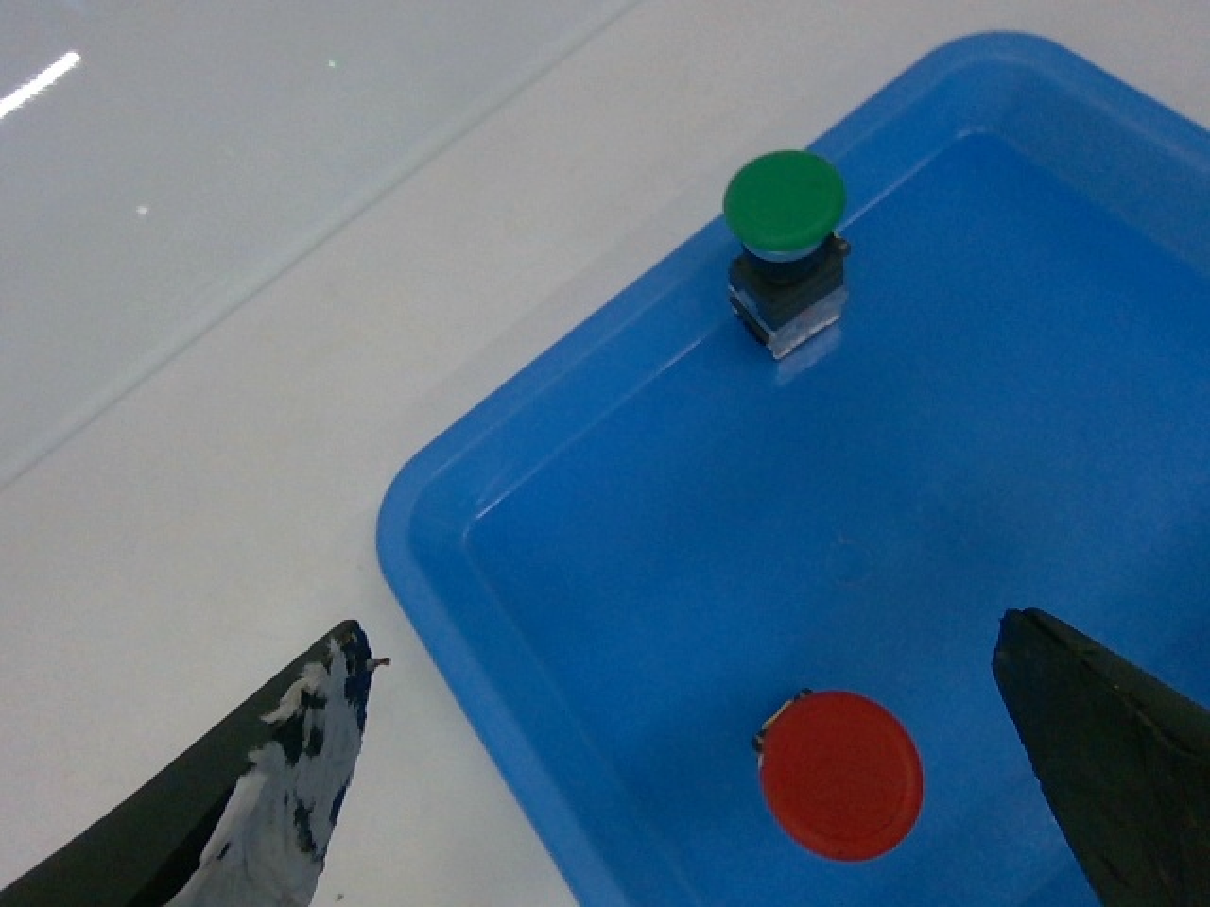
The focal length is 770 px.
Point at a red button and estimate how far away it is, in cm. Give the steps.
Location: (842, 775)
Edge pixels: (836, 692), (846, 860)
Apparent size = √((846 − 836)² + (860 − 692)²) = 168 px
Physical size ≈ 3.8 cm
Distance = focal length × physical size ÷ apparent size = 770 × 3.8 ÷ 168 = 17.4 cm
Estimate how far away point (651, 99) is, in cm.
36.4
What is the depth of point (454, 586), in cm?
28.3
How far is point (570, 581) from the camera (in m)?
0.29
